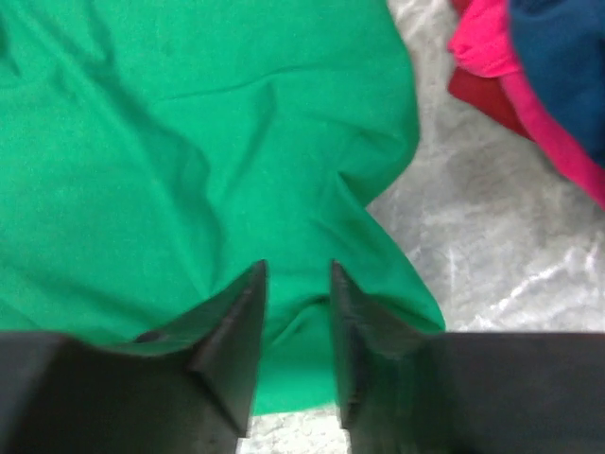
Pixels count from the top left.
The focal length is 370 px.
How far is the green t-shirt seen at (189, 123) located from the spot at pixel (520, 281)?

about 23.4 cm

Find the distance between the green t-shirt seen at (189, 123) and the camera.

about 21.7 cm

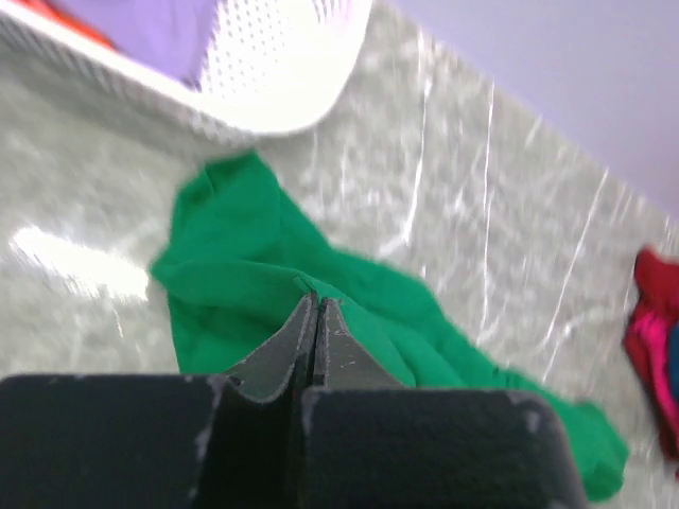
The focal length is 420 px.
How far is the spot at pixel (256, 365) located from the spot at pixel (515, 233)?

about 49.3 cm

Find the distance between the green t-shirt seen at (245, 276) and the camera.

about 31.2 cm

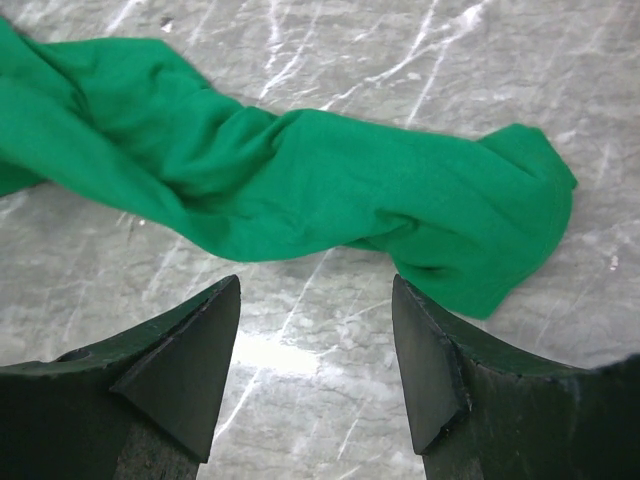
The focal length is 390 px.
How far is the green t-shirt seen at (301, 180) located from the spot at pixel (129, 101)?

about 15.7 cm

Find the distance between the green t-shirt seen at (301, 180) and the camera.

about 26.7 cm

